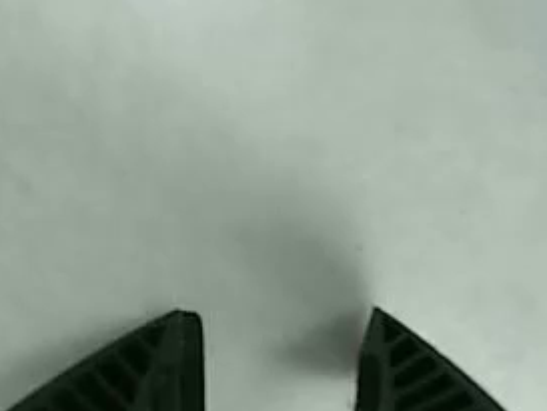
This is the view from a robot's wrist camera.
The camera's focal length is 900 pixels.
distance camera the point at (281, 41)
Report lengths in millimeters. Approximately 118 millimeters.
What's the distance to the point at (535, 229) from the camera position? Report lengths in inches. Approximately 5.0 inches.
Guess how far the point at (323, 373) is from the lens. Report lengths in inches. Approximately 4.9 inches.
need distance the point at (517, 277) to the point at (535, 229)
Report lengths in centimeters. Approximately 0.7 centimeters.
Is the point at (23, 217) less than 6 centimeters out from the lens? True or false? False.
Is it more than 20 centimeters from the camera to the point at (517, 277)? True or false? False.
